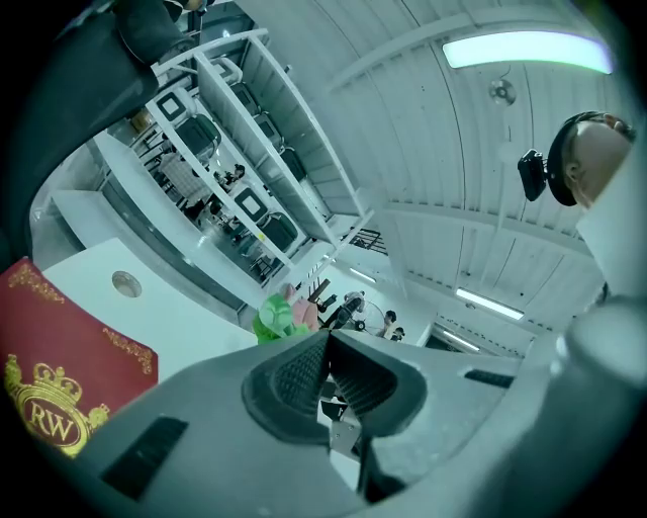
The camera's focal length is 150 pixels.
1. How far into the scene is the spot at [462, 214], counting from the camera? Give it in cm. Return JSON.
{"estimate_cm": 145.4}
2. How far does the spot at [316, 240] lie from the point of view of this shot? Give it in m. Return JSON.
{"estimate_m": 1.720}
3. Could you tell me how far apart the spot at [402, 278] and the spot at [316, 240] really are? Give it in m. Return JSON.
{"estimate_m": 2.793}
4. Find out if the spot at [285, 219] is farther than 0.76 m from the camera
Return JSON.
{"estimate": true}
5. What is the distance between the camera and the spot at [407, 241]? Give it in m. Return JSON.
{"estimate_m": 2.806}
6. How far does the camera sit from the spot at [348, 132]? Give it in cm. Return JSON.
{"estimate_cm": 174.9}
